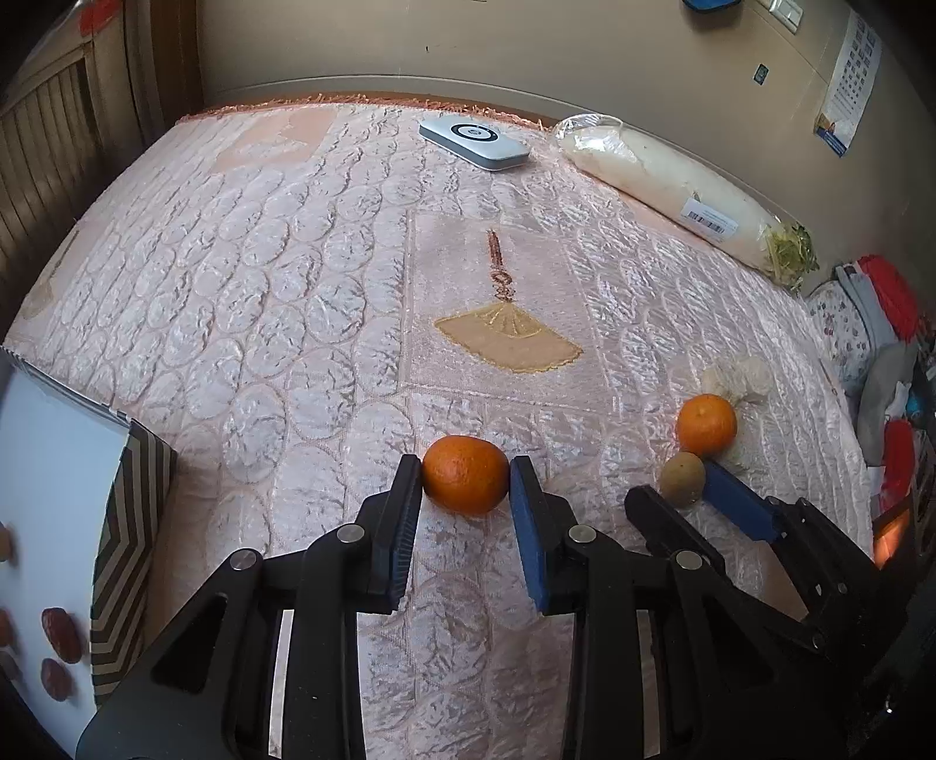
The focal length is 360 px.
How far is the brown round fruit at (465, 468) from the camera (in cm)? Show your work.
True size ~ 2.6 cm
Opposite edges: (462, 514), (468, 436)
Apparent size = sqrt((468 - 462)**2 + (514 - 436)**2) = 78 px
Distance from the camera = focal length * true size / apparent size = 360 * 2.6 / 78 = 12.0 cm
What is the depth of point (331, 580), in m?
0.062
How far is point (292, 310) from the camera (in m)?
0.164
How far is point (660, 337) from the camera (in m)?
0.203
